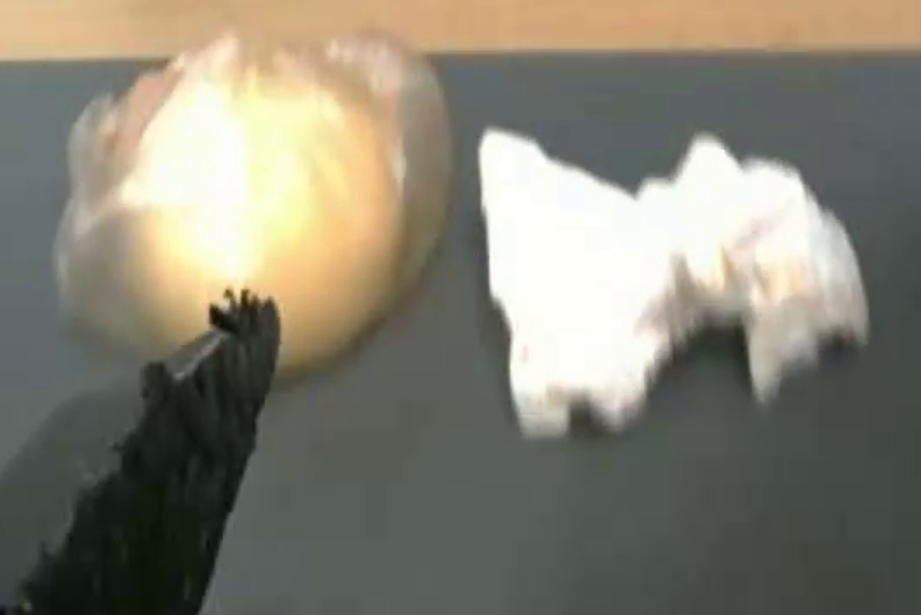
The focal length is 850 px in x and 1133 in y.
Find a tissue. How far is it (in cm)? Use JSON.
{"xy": [664, 270], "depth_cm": 22.0}
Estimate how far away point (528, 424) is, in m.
0.225
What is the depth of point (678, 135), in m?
0.304
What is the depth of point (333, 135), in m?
0.224
